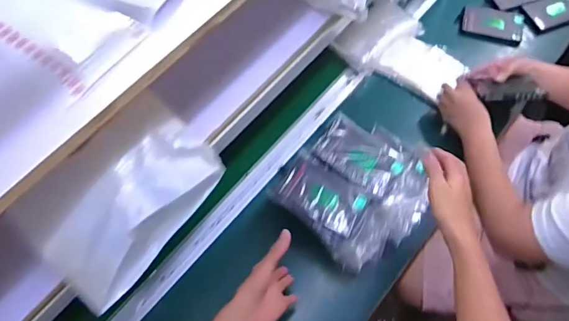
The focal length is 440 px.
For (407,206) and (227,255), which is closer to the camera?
(407,206)

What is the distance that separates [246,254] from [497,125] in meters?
0.563

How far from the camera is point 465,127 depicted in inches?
31.45

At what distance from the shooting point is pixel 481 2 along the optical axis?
3.359 feet

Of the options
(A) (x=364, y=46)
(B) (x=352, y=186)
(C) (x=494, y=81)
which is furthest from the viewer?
(A) (x=364, y=46)

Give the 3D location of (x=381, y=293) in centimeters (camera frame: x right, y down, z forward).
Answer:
(17.3, 23.6, 77.5)

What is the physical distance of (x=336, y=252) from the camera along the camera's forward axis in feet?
2.289

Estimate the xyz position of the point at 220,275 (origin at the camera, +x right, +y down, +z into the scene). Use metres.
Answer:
(-0.122, 0.217, 0.827)

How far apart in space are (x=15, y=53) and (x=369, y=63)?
686 millimetres

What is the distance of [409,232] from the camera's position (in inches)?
30.42

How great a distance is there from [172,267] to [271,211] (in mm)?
205

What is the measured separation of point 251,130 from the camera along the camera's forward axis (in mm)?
908

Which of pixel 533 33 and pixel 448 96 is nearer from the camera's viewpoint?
pixel 448 96

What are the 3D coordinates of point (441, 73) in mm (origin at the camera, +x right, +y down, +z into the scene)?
(331, -183, 922)

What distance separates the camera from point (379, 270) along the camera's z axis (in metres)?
0.768

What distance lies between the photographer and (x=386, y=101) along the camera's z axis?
905 millimetres

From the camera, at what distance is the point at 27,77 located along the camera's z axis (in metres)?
0.363

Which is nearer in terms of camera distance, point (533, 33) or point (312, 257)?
point (312, 257)

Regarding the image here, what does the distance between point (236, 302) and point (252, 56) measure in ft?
1.228

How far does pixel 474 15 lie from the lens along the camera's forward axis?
99.0cm

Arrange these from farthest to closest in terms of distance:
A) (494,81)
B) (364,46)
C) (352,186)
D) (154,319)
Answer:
(364,46) > (494,81) > (154,319) > (352,186)

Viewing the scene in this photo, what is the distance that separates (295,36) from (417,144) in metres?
0.325

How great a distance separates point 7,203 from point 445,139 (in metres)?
0.746
